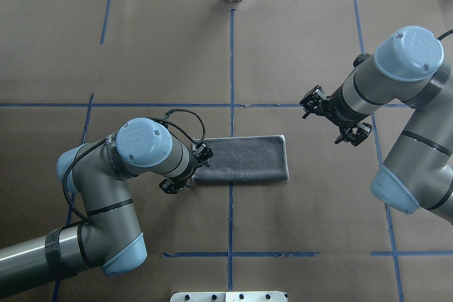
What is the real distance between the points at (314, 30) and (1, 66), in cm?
94.9
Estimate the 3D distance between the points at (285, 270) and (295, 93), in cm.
47.4
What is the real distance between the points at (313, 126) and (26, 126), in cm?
78.9
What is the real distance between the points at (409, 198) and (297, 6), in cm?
77.5
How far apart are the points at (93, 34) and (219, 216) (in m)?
0.68
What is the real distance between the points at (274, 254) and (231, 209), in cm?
14.9
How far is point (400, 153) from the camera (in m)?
0.47
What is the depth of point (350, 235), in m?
0.78
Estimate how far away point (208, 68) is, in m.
0.94
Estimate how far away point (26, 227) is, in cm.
76.9
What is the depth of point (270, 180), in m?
0.82
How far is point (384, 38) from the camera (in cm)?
98.3
